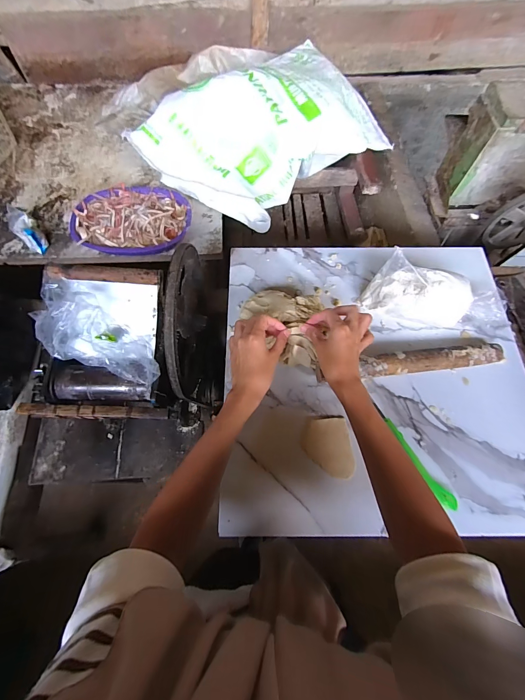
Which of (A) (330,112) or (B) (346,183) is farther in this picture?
(B) (346,183)

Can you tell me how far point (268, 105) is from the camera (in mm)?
831

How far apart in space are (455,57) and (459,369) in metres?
1.451

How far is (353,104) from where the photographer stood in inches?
37.02

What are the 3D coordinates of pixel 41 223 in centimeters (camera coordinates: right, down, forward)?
(-62.3, -35.6, 89.4)

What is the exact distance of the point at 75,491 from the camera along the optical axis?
112.4 centimetres

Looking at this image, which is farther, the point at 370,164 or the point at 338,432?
the point at 370,164

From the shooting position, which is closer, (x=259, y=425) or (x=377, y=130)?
(x=259, y=425)

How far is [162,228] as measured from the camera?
80.6 cm

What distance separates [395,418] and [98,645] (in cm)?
43.1

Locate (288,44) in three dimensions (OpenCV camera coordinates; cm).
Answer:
(9.4, -109.8, 114.8)

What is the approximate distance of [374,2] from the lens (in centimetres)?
108.7

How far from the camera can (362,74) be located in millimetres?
1267

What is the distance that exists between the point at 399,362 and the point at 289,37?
1.304m

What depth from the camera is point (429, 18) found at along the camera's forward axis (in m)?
1.141

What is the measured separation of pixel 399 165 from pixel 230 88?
1.893 feet

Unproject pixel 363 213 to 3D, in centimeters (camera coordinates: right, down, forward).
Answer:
(38.0, -51.1, 119.5)

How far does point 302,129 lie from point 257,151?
0.423 feet

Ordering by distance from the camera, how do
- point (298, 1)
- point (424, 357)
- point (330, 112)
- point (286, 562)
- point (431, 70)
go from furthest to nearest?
point (431, 70)
point (298, 1)
point (330, 112)
point (424, 357)
point (286, 562)

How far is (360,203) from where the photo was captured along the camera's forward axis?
1.217 meters

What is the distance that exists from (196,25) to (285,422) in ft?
4.498

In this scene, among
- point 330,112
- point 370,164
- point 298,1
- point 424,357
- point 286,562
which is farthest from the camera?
point 298,1

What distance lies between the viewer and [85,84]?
3.839 feet
